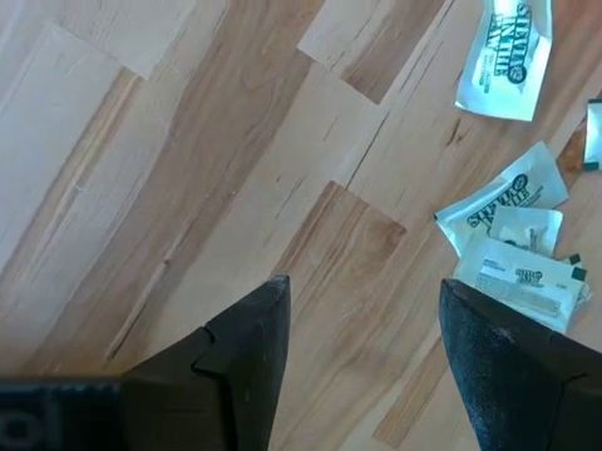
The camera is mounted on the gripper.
<question>What depth does the camera see the spot at pixel (23,74) at? Give it in inches.</question>
<answer>6.9</answer>
<question>What depth does the camera see the spot at pixel (414,123) at? Give it in inches.</question>
<answer>7.2</answer>
<question>How far is the spot at pixel (325,75) from where the picture was taken? Give it in inches.</question>
<answer>7.1</answer>
<question>depth from camera for the spot at pixel (587,365)
Give it in inches.</question>
<answer>2.3</answer>
<question>Determine the distance from the spot at pixel (462,172) to the spot at pixel (573,292). Give it in inches.</question>
<answer>3.2</answer>
<question>What is the true 3D distance from the spot at pixel (325,75) to the spot at pixel (23,74)? Give it in inches.</question>
<answer>4.9</answer>
<question>Give me the range from the camera to the spot at pixel (573,292). Give it in inches.</question>
<answer>7.3</answer>
